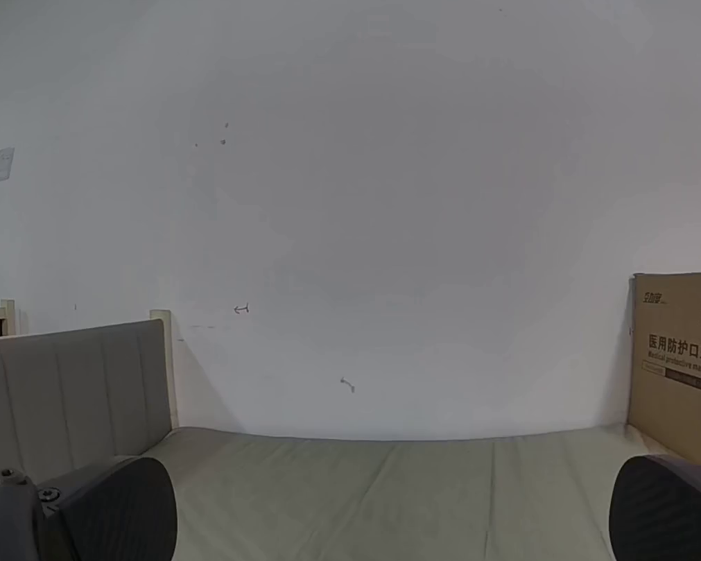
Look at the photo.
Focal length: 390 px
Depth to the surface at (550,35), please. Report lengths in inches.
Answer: About 43.1 inches.
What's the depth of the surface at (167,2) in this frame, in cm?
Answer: The depth is 128.3 centimeters.
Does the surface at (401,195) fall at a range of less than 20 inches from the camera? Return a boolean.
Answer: false
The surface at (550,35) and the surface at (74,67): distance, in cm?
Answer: Around 198.5 centimeters, point to point.
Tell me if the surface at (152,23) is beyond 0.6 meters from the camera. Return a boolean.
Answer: true
